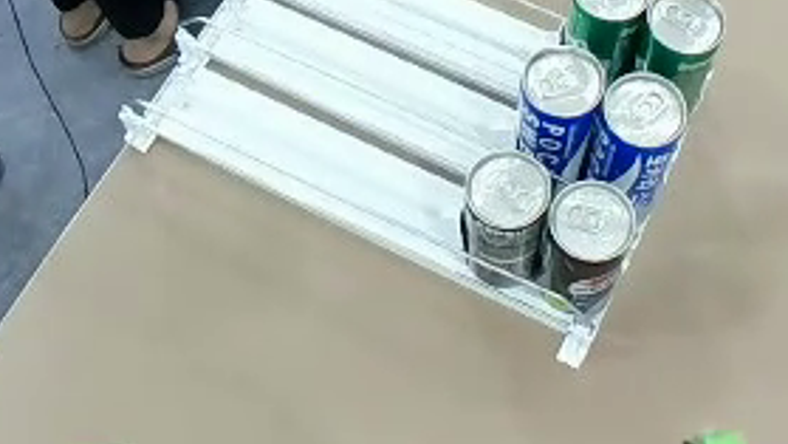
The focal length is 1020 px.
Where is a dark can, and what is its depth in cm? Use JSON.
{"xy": [594, 219], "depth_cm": 59.3}
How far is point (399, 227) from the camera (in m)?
0.722
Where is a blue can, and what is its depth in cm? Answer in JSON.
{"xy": [639, 134], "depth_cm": 59.8}
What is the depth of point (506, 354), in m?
0.686
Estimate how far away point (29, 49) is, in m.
1.873
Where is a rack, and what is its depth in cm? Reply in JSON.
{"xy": [348, 80], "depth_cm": 77.6}
